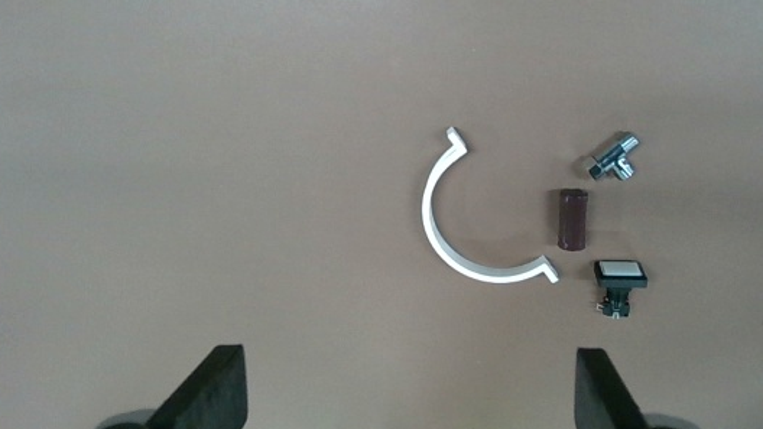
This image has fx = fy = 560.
* **the dark cylinder forward separation from the fingertips along the approach axis:** 41cm
* **the dark cylinder lateral offset from the fingertips:** Right 14cm
